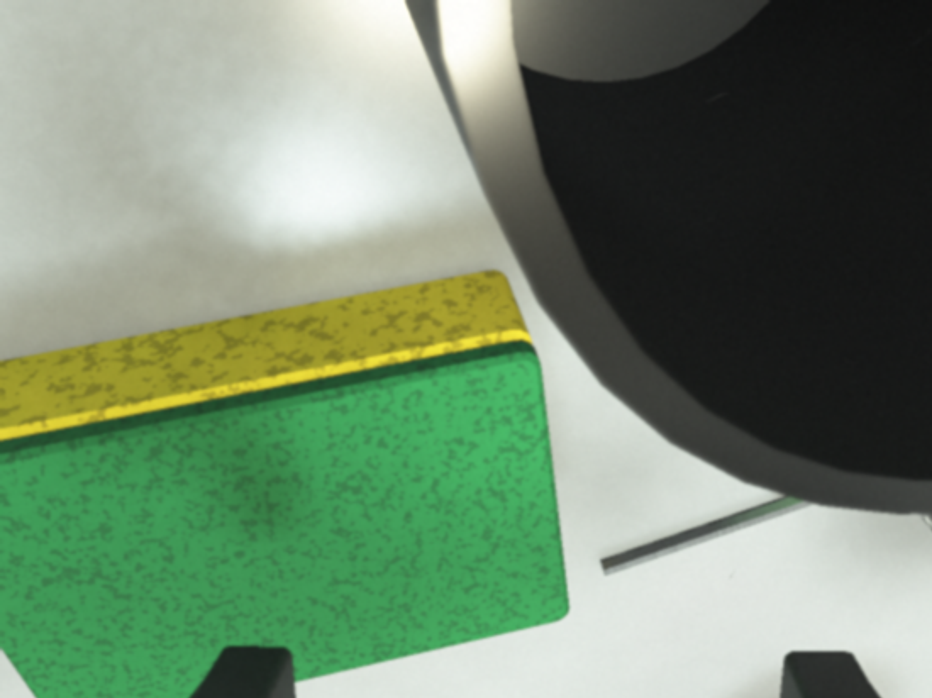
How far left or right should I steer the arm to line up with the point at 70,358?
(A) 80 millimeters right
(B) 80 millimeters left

B

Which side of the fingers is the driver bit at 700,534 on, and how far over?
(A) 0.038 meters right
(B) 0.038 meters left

A

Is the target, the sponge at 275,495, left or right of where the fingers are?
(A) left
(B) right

A

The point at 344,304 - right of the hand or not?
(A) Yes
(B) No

B

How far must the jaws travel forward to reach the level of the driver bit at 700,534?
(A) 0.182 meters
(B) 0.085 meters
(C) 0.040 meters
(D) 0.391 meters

B

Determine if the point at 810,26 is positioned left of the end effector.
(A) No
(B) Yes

A

